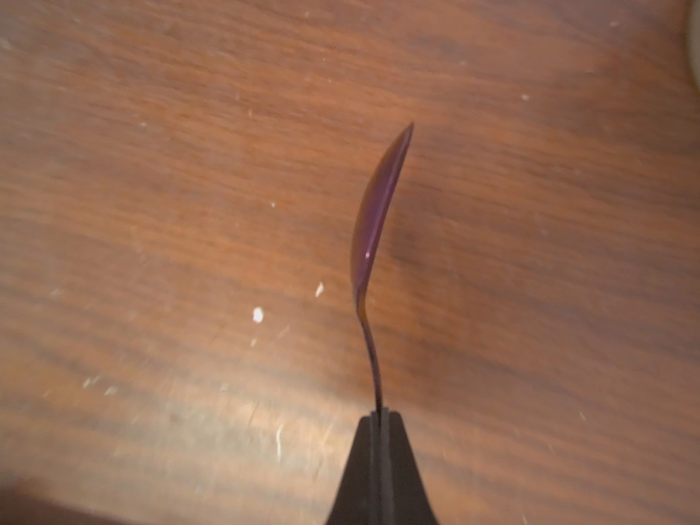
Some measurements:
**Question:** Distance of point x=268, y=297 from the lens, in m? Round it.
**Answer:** Maybe 0.12 m.

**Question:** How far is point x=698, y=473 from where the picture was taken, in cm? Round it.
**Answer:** It's roughly 11 cm from the lens.

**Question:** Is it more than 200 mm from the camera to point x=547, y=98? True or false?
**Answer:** False.

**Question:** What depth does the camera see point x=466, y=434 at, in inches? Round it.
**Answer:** Around 5 in.

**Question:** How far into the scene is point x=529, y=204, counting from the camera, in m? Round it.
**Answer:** The camera is 0.11 m from point x=529, y=204.

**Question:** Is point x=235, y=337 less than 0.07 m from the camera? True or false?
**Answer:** False.

